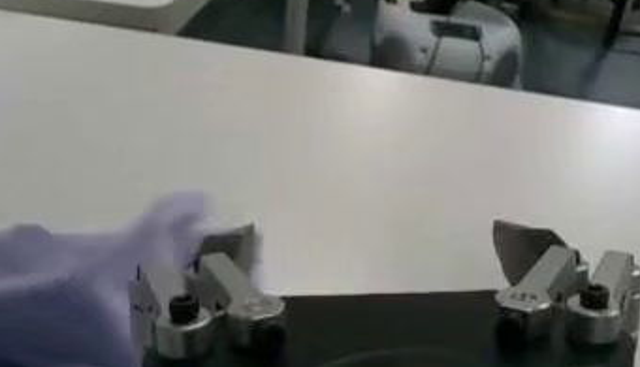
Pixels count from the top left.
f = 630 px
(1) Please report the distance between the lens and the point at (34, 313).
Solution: 279 mm
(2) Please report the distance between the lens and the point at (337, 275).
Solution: 339 mm
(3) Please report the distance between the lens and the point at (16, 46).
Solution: 539 mm
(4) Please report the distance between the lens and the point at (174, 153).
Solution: 423 mm
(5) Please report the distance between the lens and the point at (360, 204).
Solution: 392 mm
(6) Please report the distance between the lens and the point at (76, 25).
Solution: 583 mm
